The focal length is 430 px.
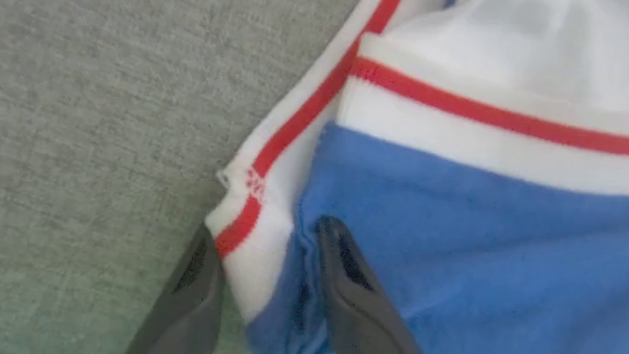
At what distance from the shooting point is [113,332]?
3.51 inches

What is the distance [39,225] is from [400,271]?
8.2 centimetres

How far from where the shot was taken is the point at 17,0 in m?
0.087

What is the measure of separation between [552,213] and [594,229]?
0.013 meters

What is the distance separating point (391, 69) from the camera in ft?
0.341

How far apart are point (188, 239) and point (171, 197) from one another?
0.035ft

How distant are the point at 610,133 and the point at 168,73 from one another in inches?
4.37

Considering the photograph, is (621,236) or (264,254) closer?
(264,254)

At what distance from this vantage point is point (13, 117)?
84 millimetres

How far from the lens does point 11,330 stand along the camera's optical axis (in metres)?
0.082

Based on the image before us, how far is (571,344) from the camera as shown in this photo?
0.117 meters

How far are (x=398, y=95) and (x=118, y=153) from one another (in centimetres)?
6.6

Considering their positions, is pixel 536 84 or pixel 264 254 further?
pixel 536 84

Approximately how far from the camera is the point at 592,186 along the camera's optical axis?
11.8 cm

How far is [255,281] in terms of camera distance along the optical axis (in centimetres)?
9.2

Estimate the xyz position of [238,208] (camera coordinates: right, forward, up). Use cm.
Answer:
(-1.7, 9.3, -0.7)

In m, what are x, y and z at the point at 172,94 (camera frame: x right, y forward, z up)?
(-0.032, 0.096, 0.019)

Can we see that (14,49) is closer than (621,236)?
Yes

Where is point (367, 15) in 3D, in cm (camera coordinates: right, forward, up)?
(1.2, 10.8, 3.9)

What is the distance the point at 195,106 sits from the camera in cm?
9.8

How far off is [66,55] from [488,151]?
0.331ft
